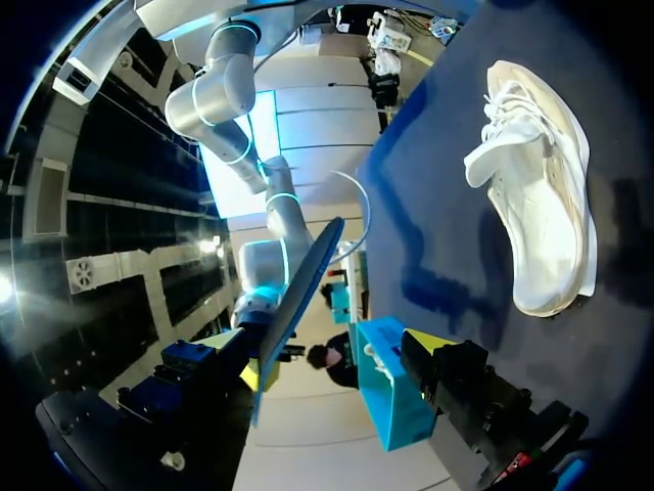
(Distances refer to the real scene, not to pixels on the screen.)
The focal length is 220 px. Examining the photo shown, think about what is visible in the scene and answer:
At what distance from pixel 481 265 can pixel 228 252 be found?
20.661ft

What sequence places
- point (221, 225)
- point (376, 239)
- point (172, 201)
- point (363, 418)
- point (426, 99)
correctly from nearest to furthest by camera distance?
point (426, 99) → point (376, 239) → point (363, 418) → point (172, 201) → point (221, 225)

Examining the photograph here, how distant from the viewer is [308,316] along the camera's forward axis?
8.743 feet

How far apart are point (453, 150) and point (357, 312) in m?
1.88

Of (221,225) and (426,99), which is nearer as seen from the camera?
(426,99)

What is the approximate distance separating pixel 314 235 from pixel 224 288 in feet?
15.26

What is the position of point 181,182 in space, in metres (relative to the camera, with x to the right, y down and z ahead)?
(-3.459, -1.639, 4.188)

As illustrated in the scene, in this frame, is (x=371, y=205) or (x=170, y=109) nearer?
(x=170, y=109)

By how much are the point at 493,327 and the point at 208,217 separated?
628.4cm

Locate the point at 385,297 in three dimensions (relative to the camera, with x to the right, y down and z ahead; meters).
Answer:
(0.240, 0.183, 0.818)

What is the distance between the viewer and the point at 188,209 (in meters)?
4.50

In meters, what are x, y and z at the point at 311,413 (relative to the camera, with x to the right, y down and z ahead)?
(-0.154, 1.809, 1.903)

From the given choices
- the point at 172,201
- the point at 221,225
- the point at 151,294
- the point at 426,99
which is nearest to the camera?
the point at 426,99

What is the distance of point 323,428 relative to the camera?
65.60 inches

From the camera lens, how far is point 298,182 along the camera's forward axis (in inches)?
85.92

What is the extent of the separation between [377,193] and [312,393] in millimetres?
2463

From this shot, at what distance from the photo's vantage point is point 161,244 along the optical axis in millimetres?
3615

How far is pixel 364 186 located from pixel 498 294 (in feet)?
2.60

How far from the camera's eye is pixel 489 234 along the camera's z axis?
27.3 centimetres

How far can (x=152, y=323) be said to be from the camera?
306.8 centimetres

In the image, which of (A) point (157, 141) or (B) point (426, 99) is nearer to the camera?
(B) point (426, 99)

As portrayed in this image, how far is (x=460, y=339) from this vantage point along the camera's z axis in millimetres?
354

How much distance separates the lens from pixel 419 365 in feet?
0.25
